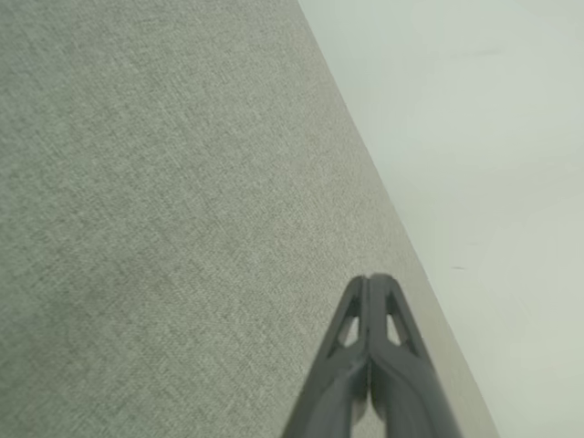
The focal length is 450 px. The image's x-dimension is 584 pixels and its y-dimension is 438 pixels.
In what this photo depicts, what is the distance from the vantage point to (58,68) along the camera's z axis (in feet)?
0.619

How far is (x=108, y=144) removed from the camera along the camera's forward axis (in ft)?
0.631

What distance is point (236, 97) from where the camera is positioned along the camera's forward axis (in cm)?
29.5

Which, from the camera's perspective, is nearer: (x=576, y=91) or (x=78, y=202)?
(x=78, y=202)

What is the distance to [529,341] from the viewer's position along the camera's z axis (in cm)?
63.3

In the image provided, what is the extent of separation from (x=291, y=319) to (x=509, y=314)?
51.3cm

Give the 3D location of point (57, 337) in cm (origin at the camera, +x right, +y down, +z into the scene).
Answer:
(-7.4, 3.8, 15.0)

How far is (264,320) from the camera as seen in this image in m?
0.228

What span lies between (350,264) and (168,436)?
201mm

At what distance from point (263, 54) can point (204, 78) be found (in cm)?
10.3

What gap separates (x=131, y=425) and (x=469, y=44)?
530 mm

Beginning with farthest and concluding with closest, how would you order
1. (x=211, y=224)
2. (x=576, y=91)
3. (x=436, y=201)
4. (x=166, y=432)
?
(x=436, y=201)
(x=576, y=91)
(x=211, y=224)
(x=166, y=432)

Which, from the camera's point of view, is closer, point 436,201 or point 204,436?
point 204,436

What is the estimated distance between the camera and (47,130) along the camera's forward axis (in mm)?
174

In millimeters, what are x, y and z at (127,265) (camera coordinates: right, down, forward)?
(-61, 18, 178)

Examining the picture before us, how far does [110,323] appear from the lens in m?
0.165

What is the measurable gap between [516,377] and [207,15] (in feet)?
2.217

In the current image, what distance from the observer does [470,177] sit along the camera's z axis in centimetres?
57.4

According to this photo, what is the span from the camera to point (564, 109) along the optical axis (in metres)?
0.512

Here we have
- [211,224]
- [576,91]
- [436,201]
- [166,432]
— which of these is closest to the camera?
[166,432]

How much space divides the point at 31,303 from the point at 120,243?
0.040 meters

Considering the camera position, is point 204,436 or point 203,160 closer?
point 204,436

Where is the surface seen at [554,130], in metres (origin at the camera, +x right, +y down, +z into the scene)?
(0.327, -0.113, 0.524)
